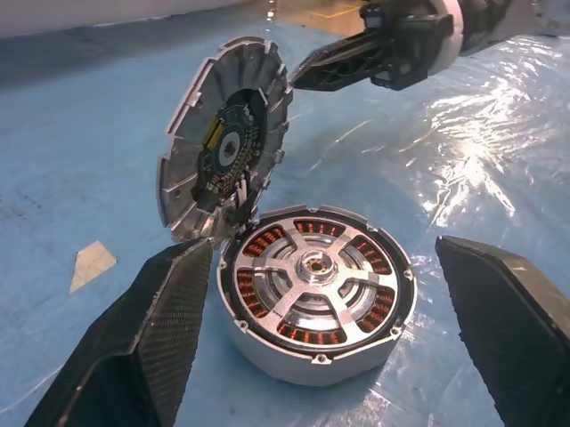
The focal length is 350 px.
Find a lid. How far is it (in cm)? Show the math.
Pixel: (226, 129)
Edge pixels: (175, 240), (274, 43)
Size in pixels = √((274 - 175)² + (240 - 43)²) = 220 px
Actual size ≈ 8.7 cm
Distance from the camera = focal length · actual size / size in pixels = 350 · 8.7 / 220 = 13.8 cm
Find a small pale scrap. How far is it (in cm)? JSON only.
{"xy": [93, 260], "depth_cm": 20.2}
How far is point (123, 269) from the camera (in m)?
0.198
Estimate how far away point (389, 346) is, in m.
0.144
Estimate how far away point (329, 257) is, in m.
0.166
